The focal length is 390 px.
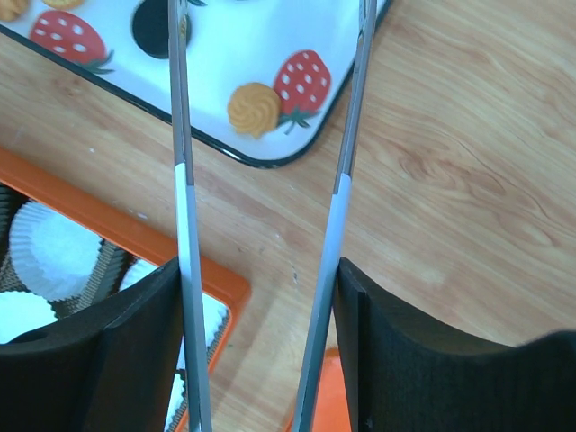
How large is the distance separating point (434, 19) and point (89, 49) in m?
0.273

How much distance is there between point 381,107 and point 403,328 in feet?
0.816

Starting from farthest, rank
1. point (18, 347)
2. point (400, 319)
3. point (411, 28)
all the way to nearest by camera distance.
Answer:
point (411, 28) → point (400, 319) → point (18, 347)

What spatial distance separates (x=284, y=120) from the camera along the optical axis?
0.988 ft

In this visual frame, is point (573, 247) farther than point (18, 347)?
Yes

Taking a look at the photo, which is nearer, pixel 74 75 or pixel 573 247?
pixel 573 247

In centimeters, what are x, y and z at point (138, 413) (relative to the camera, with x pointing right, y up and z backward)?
(-3.5, -4.7, -9.0)

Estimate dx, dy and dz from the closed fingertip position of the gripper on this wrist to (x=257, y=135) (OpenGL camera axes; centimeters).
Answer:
(-1.3, 8.1, -15.0)

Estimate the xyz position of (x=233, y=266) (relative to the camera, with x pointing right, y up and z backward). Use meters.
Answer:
(-0.045, -0.042, -0.320)

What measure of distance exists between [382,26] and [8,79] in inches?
12.41

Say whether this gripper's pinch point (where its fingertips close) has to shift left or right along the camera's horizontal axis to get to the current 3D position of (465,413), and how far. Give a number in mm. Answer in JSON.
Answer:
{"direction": "right", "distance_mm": 34}

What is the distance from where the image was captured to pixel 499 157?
0.969 ft

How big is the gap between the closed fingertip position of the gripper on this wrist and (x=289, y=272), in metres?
0.170

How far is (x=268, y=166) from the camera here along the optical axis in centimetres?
29.1

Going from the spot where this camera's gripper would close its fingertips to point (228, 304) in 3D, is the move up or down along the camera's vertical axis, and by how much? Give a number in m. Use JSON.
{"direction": "down", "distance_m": 0.041}

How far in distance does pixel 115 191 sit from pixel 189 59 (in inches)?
4.92

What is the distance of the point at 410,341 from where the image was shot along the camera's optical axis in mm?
68

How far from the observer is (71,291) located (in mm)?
320

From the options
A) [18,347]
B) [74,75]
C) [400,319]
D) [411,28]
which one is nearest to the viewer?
[18,347]

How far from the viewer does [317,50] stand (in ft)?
0.967

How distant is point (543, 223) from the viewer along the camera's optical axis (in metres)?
0.297

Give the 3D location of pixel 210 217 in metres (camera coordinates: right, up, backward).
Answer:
(-0.064, -0.001, -0.318)

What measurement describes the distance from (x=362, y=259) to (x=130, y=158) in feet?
0.685

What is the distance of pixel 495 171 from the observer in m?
0.297

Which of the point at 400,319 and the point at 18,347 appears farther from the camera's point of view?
the point at 400,319

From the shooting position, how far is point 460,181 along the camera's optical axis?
0.299 metres

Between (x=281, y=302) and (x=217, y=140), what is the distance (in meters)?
0.140
